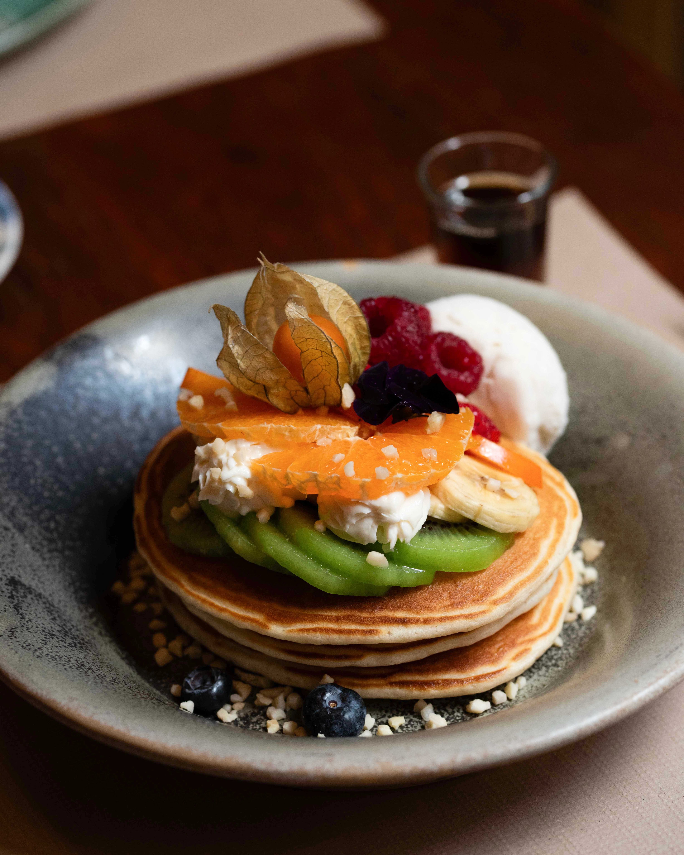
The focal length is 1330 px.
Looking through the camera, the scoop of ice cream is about 0.39 metres away.
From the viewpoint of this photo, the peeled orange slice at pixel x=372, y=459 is 0.33 metres away.
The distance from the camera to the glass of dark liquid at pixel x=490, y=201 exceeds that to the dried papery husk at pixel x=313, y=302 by 0.13 metres.
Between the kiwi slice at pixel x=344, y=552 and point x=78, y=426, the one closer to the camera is the kiwi slice at pixel x=344, y=552.
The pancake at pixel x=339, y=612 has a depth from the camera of 0.33 metres.
